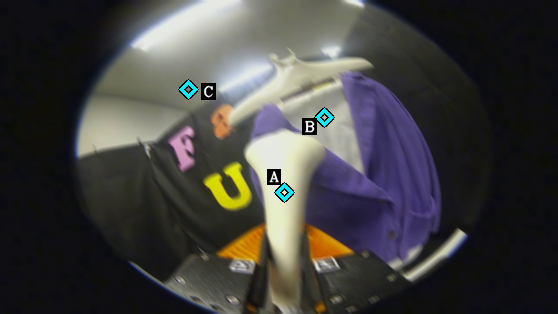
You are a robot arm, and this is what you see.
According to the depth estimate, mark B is nine inches from the camera.
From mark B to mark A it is seven inches.
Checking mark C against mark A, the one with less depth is mark A.
